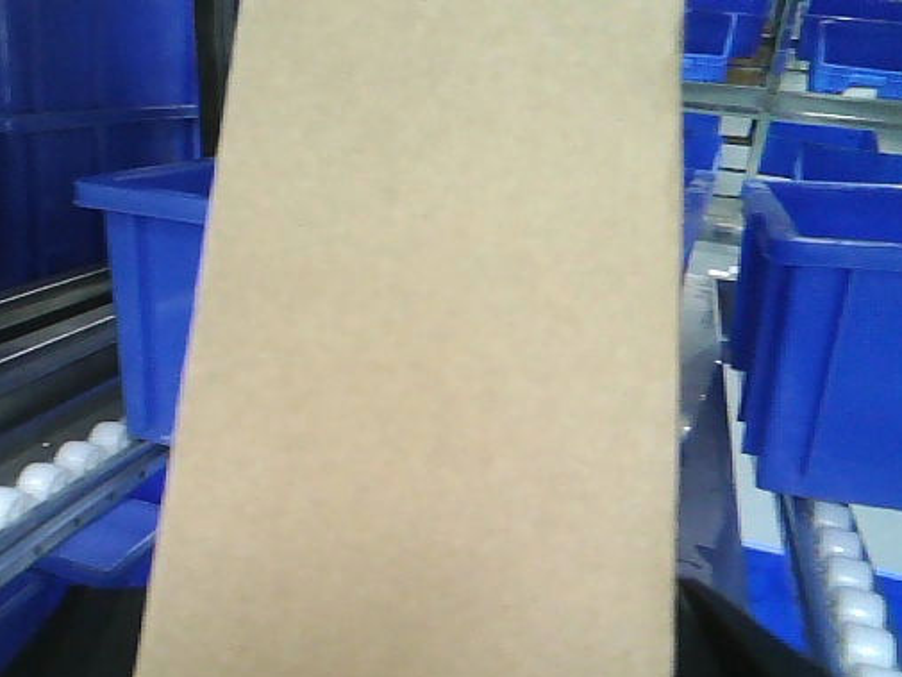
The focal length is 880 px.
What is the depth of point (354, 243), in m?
0.091
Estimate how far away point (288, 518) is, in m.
0.087
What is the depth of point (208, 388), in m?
0.091
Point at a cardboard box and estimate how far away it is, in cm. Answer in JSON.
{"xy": [415, 431], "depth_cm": 8.8}
